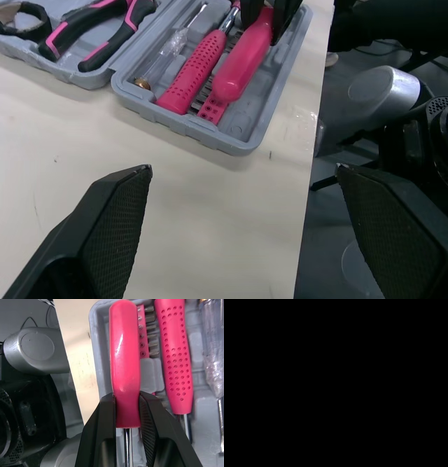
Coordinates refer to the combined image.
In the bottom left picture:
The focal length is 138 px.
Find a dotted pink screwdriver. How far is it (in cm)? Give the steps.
Location: (173, 358)
Opposite edges: (162, 357), (189, 354)
Size in pixels = √((189 - 162)² + (357 - 354)²) = 27 px
True size ≈ 2.2 cm
Depth = focal length × true size / size in pixels = 138 × 2.2 / 27 = 11.2 cm
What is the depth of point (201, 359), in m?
0.12
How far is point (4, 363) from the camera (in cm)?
23.8
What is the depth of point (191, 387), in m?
0.11
